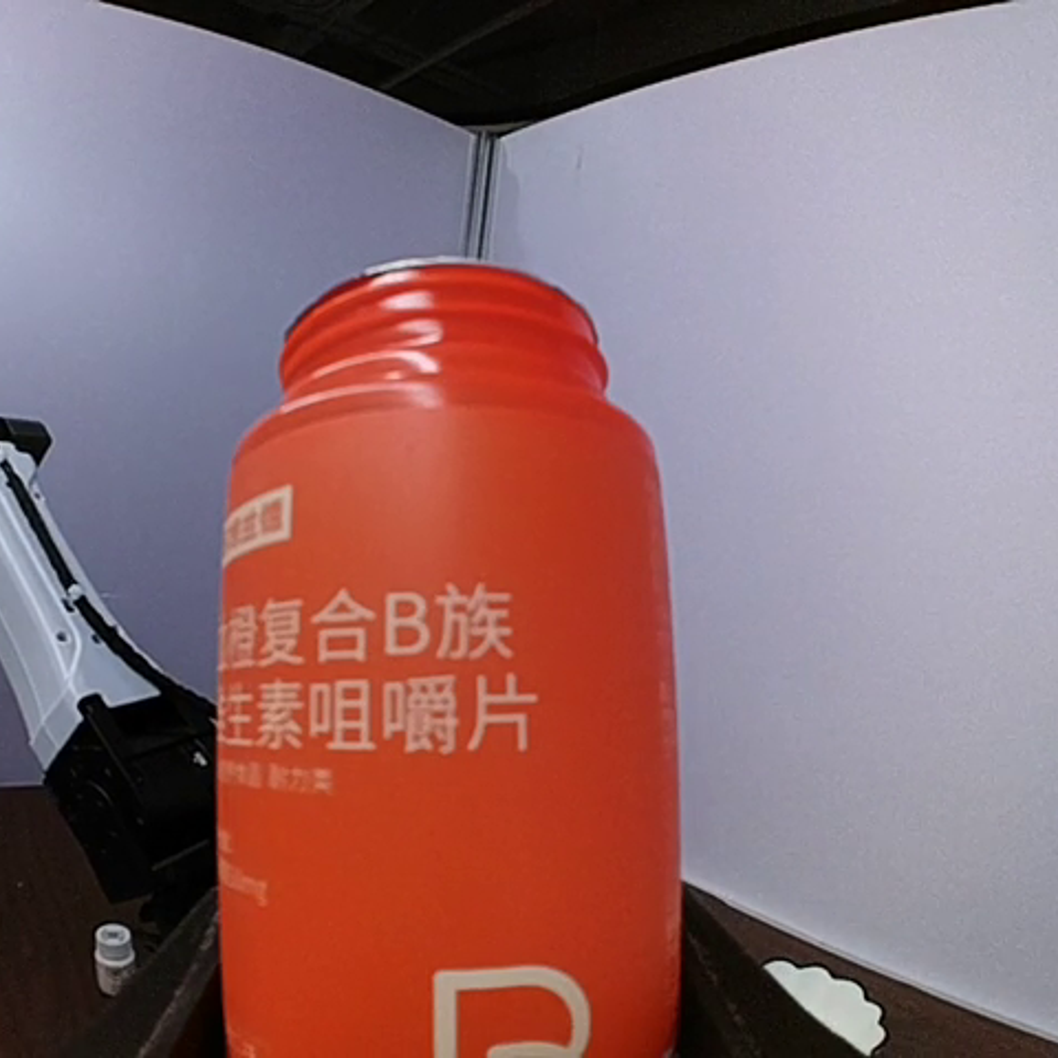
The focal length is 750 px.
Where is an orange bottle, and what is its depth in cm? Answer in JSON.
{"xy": [452, 821], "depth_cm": 5.9}
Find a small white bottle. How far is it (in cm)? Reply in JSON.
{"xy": [113, 953], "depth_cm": 42.8}
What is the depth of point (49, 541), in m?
0.351
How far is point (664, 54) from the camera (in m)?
2.697
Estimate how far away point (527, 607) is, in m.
0.064
